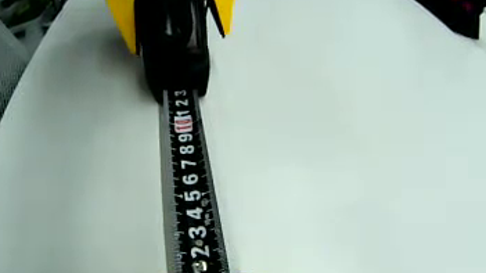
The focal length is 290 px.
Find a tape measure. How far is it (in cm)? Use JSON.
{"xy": [200, 268], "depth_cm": 11.9}
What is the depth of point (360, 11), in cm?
31.9
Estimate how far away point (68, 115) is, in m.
0.208
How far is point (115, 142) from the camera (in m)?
0.189
